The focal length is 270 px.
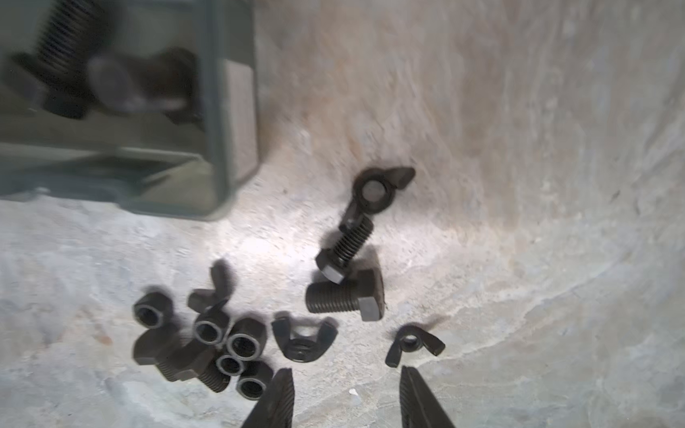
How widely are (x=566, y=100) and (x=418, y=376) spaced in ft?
0.43

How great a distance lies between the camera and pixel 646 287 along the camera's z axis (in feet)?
0.49

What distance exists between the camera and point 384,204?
140 millimetres

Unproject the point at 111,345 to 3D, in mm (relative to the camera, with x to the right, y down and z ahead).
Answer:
(-166, 89, 196)

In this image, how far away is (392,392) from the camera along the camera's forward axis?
0.19m

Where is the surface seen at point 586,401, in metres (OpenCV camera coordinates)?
(0.170, 0.121, 0.179)

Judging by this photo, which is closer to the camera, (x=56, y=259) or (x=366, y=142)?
(x=366, y=142)

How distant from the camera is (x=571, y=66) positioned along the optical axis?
118 mm

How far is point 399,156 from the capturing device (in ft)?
0.45

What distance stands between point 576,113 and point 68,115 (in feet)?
0.75

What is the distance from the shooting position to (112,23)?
12.4 cm

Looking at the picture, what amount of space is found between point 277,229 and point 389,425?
6.60 inches

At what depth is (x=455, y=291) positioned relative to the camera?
15.9 cm

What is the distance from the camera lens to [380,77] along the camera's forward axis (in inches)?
4.96

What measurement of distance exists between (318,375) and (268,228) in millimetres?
108

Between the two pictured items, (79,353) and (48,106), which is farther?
(79,353)

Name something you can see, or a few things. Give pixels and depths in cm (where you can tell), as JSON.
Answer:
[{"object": "screws", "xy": [63, 48], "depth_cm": 11.6}, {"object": "organiser case", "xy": [228, 94]}]
